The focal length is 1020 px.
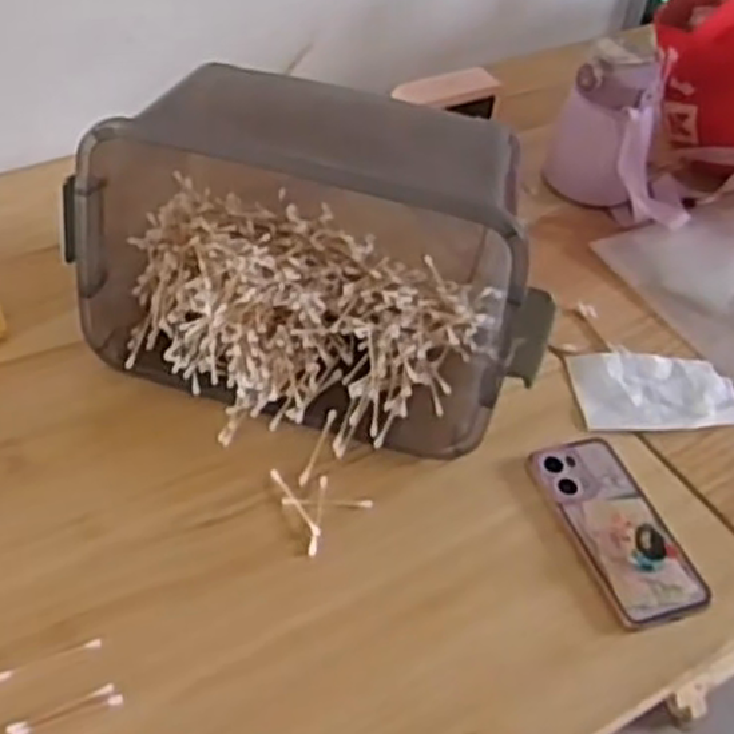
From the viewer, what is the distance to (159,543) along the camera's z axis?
0.81m

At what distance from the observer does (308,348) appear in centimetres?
93.2

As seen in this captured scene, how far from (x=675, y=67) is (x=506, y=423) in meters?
0.57

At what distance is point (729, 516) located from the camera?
0.91 m

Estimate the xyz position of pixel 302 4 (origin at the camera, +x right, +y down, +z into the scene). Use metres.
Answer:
(-0.079, -0.446, 1.204)

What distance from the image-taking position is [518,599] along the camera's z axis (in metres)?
0.83

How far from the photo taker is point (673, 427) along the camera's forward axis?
0.97 m

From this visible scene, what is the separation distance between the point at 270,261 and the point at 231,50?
1.220 ft

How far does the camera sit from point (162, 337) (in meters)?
0.93

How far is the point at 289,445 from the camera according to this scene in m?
0.89

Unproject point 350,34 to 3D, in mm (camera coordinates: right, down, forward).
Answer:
(-21, -433, 1280)

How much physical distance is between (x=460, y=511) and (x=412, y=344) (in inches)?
6.30

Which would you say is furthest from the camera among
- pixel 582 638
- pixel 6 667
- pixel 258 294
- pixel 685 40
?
pixel 685 40

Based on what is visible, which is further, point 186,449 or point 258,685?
point 186,449

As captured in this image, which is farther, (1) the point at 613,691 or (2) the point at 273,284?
(2) the point at 273,284

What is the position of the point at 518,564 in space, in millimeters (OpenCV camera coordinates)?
(117, 151, 851)

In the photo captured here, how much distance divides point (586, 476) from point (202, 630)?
1.131 ft

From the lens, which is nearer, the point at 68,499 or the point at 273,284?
the point at 68,499

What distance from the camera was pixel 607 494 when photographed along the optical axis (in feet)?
2.94

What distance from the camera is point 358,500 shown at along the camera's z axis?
86.7 centimetres

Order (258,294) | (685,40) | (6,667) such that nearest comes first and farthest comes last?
(6,667) → (258,294) → (685,40)

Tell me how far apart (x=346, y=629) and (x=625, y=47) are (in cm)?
68.2

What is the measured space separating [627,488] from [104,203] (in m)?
0.51
